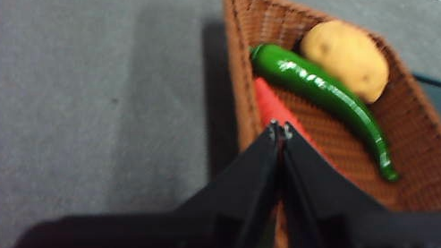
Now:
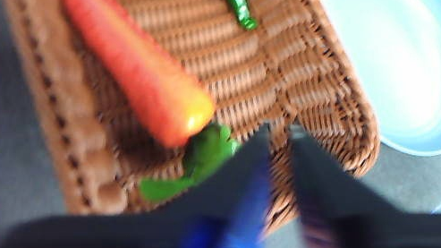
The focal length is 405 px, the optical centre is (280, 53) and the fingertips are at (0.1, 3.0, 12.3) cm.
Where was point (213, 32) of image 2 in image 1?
[357, 173]
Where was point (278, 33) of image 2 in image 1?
[421, 188]
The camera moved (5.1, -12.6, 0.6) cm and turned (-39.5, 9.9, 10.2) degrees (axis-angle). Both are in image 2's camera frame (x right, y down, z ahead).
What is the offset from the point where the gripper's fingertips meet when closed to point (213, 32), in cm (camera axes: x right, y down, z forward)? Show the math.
Same point in image 1: (357, 173)
Lens distortion: small
Without the rotation = (357, 173) rotated by (39.5, -9.9, -10.2) degrees = (280, -128)
Disparity in y = -128 - 32 = -160 px
Pixels from centre = -128 - 53 = -181 px
Depth = (focal length * move down - pixels from centre * move ahead) / disparity = (405 * (-12.6) - (-181) * 0.6) / (-160) = (-5103 - (-108.6)) / (-160) = -4994.4 / (-160) = 31.2 cm
Right of the camera = (x - centre x) * depth / focal length = (213 - 280) * 31.2 / 405 = -5.2 cm
Down from the camera = (y - centre y) * depth / focal length = (32 - 53) * 31.2 / 405 = -1.6 cm
Offset = (right, down, depth) - fingertips = (-5.2, -1.6, 31.2) - (0.1, 3.0, 12.3) = (-5.3, -4.6, 18.9) cm
Is that point where the fingertips would close? no
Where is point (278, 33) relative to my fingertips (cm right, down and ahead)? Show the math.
Same point in image 1: (421, 188)
Lens distortion: small
Without the rotation = (421, 188) rotated by (39.5, -9.9, -10.2) degrees = (343, -123)
Disparity in y = -123 - 33 = -156 px
Pixels from centre = -123 - 53 = -176 px
Depth = (focal length * move down - pixels from centre * move ahead) / disparity = (405 * (-12.6) - (-176) * 0.6) / (-156) = (-5103 - (-105.6)) / (-156) = -4997.4 / (-156) = 32.0 cm
Right of the camera = (x - centre x) * depth / focal length = (278 - 280) * 32.0 / 405 = -0.2 cm
Down from the camera = (y - centre y) * depth / focal length = (33 - 53) * 32.0 / 405 = -1.6 cm
Offset = (right, down, depth) - fingertips = (-0.2, -1.6, 32.0) - (0.1, 3.0, 12.3) = (-0.3, -4.6, 19.7) cm
Is that point where the fingertips would close? no
